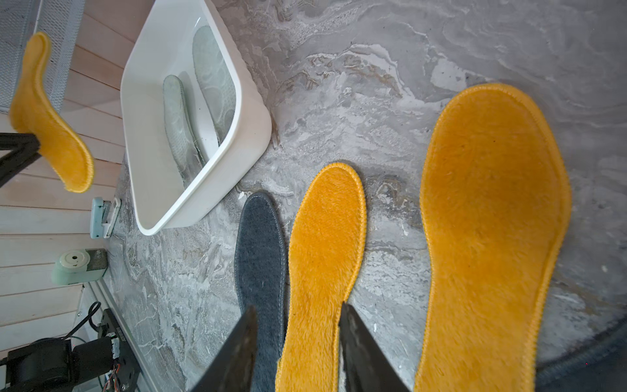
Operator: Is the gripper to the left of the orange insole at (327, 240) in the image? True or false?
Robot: true
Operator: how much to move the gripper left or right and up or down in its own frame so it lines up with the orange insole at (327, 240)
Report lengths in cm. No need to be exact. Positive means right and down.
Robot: 2, 5
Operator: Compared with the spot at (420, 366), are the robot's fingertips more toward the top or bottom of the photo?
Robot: top
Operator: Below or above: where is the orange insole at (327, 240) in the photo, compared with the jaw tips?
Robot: above
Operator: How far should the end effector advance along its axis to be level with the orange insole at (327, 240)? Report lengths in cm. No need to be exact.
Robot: 11
